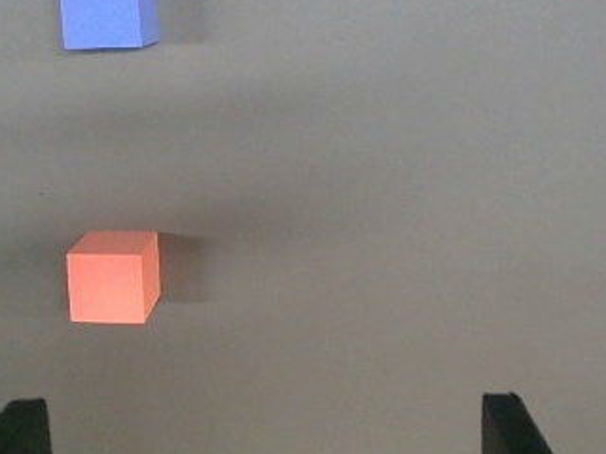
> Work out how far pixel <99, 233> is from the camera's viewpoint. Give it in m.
0.655m
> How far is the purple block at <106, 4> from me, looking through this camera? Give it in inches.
21.0in
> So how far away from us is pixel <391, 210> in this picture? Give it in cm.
64.4cm
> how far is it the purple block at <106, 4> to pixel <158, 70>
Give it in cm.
8.8cm
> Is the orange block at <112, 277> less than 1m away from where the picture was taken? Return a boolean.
true
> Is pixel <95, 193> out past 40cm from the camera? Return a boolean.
true
